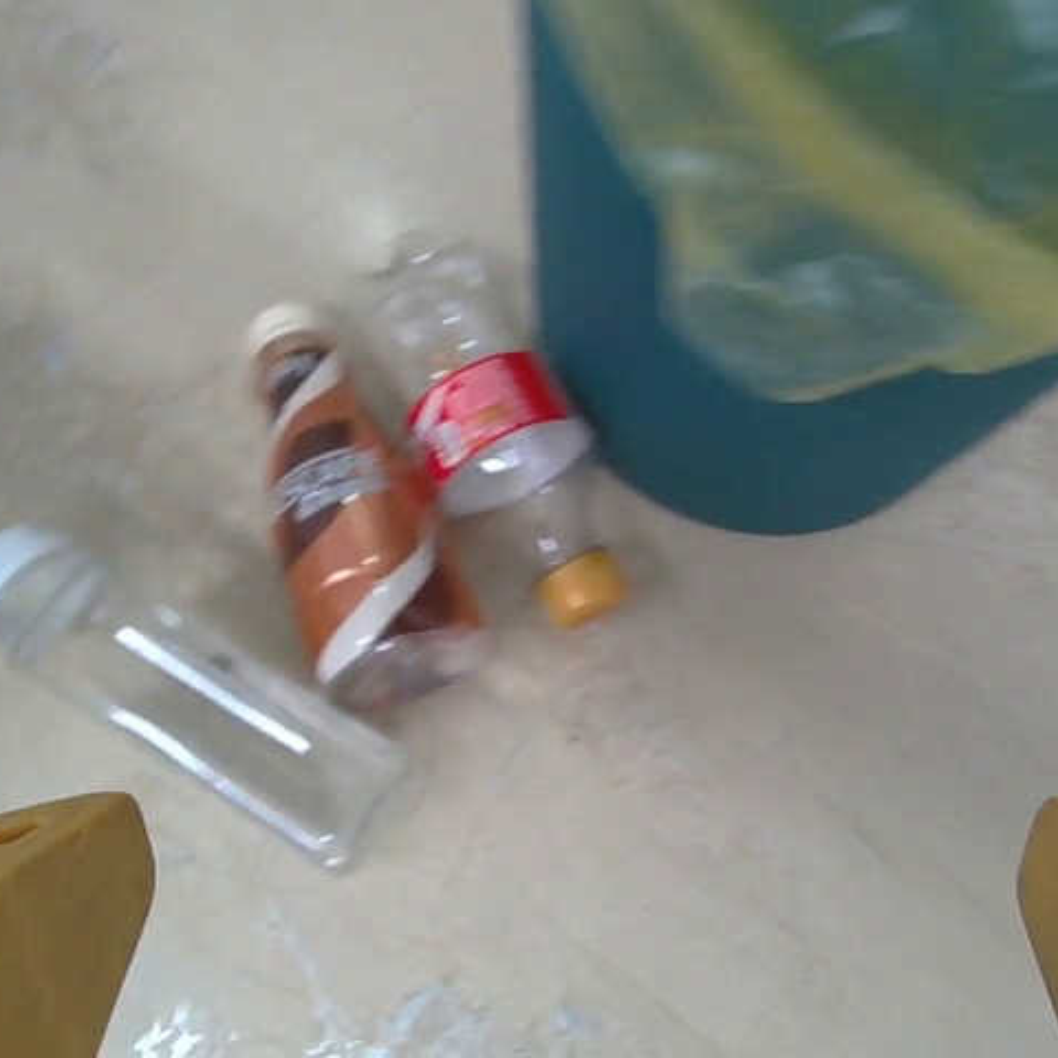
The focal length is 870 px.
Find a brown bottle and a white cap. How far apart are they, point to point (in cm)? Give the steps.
Brown bottle: pixel (386, 607), depth ≈ 26.9 cm
White cap: pixel (18, 545), depth ≈ 27.9 cm
Offset across the image ≈ 12.3 cm
Depth offset = 27.9 - 26.9 = 1.0 cm
Total distance = √(offset across the image² + depth offset²) = √(12.3² + 1.0²) = 12.3 cm
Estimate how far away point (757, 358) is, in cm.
19.4
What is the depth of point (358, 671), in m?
0.271
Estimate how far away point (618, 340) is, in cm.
26.6
